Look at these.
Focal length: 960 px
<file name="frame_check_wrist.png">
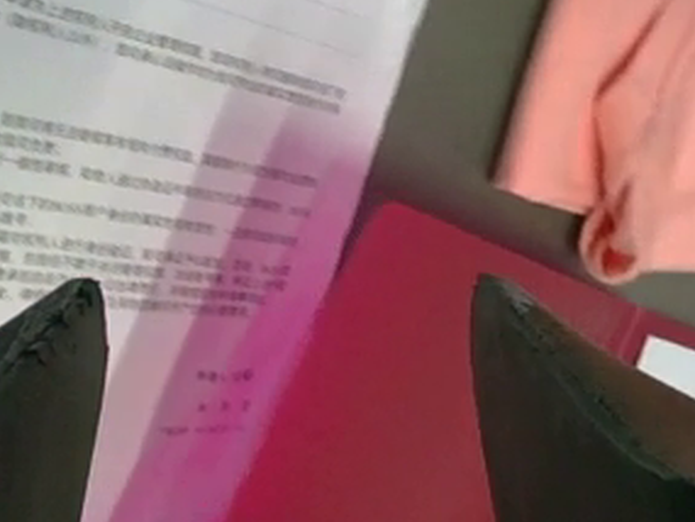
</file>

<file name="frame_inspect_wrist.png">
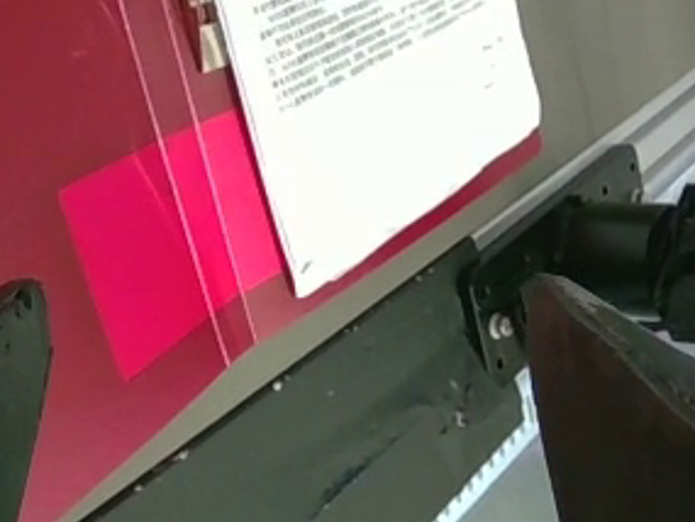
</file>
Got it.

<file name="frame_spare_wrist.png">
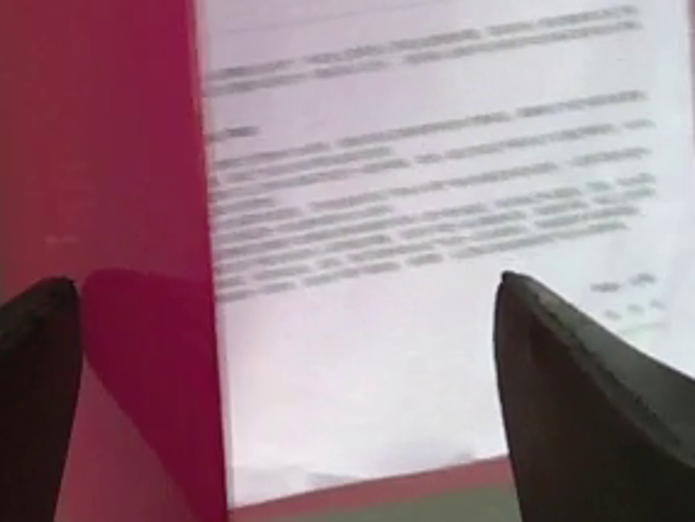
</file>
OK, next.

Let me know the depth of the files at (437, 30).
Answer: 0.318 m
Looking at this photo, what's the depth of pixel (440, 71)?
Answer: 0.321 m
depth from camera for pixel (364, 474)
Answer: 0.354 m
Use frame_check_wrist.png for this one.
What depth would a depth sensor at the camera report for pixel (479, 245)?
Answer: 0.307 m
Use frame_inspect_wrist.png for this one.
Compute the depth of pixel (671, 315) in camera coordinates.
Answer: 0.476 m
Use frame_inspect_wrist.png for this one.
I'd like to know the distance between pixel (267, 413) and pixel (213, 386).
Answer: 0.033 m
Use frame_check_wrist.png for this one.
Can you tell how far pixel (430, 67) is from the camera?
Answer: 0.320 m
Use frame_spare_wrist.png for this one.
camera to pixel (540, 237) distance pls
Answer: 0.343 m
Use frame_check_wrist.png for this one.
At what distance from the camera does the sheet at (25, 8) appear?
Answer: 0.222 m
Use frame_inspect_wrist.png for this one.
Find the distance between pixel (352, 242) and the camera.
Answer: 0.422 m
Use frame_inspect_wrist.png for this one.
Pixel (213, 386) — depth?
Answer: 0.371 m
